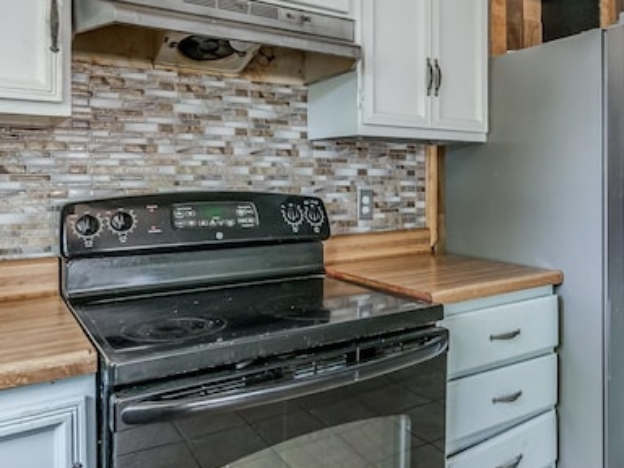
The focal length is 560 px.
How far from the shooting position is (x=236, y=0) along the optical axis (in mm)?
1471

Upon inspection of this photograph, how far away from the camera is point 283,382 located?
118 cm

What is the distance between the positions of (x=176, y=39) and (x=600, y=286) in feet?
4.75

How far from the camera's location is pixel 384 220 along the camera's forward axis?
2166mm

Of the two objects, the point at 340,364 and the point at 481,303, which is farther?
the point at 481,303

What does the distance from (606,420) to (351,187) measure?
1.13 m

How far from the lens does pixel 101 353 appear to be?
111cm

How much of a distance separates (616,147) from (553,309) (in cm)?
56

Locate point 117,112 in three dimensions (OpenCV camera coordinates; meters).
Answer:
(-0.55, -0.35, 1.65)

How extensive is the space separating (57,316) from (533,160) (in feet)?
4.84

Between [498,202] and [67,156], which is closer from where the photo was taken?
[67,156]

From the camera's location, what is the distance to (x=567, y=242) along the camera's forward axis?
173 cm

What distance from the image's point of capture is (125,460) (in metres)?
1.08

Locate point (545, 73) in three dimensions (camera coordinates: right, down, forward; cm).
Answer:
(79, -54, 177)

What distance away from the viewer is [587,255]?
1671mm

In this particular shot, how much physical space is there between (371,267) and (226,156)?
627mm

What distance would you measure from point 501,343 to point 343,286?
503mm

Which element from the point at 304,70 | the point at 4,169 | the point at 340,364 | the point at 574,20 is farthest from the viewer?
the point at 574,20

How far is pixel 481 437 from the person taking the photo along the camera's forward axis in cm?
166

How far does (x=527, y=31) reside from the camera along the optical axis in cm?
239

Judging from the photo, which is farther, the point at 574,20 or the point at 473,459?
the point at 574,20

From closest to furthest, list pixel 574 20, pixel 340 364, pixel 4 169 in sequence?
pixel 340 364 < pixel 4 169 < pixel 574 20

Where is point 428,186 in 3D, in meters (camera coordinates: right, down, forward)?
(0.48, -0.20, 2.26)
